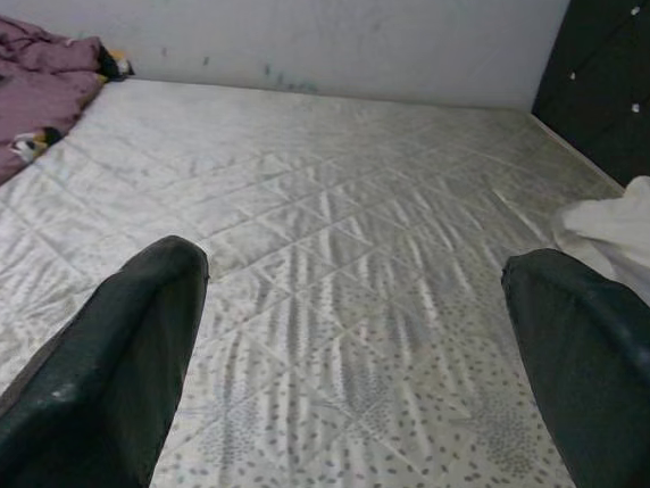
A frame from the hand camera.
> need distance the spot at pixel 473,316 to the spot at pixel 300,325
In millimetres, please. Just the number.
250
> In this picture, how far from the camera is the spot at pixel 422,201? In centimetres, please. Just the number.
92
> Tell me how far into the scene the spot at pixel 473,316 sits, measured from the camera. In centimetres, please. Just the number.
66
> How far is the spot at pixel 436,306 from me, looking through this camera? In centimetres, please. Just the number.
67
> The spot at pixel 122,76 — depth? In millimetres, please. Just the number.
1306
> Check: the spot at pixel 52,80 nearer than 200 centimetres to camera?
Yes.
